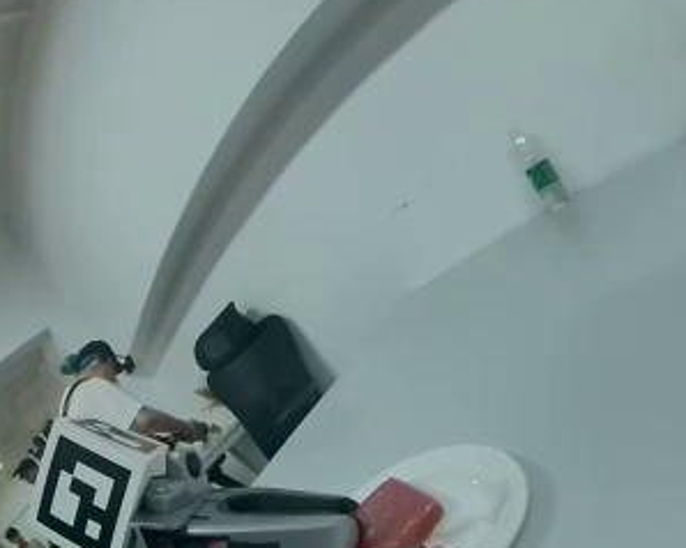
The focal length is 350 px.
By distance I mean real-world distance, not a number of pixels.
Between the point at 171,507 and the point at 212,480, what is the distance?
1.323 m

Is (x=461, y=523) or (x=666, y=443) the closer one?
(x=666, y=443)

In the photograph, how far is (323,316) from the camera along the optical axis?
1.357 meters

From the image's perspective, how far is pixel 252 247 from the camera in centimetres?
139.9

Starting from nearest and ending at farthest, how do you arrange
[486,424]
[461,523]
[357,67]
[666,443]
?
[666,443]
[461,523]
[486,424]
[357,67]

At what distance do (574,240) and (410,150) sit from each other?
591mm

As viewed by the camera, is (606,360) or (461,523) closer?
(461,523)

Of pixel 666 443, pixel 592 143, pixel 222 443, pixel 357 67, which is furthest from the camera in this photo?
pixel 222 443

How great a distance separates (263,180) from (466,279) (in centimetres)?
81.6

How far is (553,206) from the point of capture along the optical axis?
29.45 inches

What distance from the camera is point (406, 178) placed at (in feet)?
3.283

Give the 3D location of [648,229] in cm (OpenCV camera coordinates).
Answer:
(34.2, -7.9, 32.2)

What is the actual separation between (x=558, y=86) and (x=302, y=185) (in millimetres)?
772

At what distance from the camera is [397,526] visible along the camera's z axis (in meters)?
0.165

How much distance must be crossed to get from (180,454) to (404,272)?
95.9cm

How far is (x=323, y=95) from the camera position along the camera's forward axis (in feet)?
3.400

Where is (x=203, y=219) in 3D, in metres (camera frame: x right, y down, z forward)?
(-0.550, -0.227, 1.453)

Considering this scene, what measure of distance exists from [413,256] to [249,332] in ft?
2.546

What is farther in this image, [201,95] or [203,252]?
[203,252]

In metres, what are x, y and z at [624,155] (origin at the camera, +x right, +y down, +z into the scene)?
(0.628, -0.330, 0.680)

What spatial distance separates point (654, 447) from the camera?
0.347ft

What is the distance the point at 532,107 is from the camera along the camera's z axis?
2.521 feet

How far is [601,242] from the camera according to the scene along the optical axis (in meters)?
0.381
